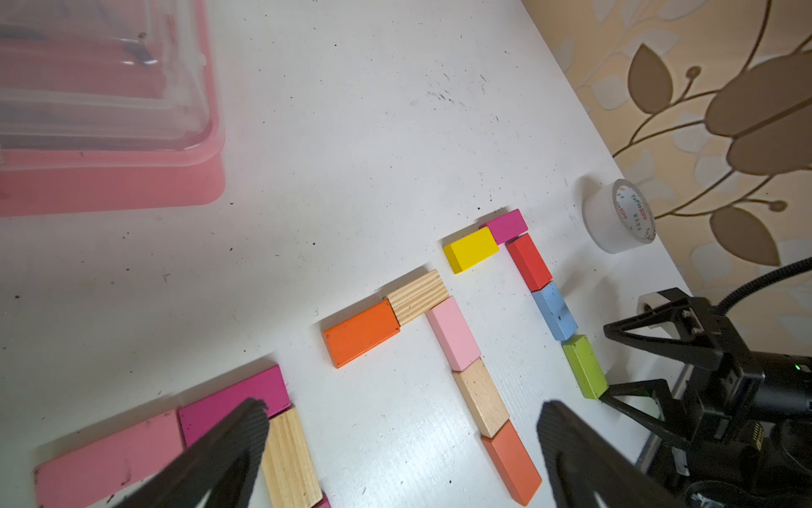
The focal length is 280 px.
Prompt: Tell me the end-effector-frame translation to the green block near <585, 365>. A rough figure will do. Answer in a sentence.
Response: Using the gripper's own axes, the move from the fingertips to the green block near <585, 365> is 0.21 m to the right, 0.17 m down and 0.17 m forward.

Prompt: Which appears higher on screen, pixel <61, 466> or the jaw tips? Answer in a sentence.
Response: The jaw tips are higher in the shot.

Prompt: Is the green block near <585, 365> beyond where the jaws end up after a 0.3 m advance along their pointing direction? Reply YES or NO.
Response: NO

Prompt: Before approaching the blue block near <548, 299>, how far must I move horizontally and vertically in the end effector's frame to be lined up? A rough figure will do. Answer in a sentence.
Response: The in-plane displacement from the gripper axis to the blue block near <548, 299> amounts to 0.17 m to the right and 0.11 m down.

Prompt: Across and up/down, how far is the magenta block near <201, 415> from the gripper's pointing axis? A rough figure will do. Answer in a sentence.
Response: In the tool frame, pointing the fingers straight at the magenta block near <201, 415> calls for a shift of 0.13 m to the left and 0.08 m down.

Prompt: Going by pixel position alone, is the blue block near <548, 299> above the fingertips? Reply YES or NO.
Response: YES.

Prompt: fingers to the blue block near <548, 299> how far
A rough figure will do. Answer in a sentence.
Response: The blue block near <548, 299> is located 0.29 m from the end effector's fingertips.

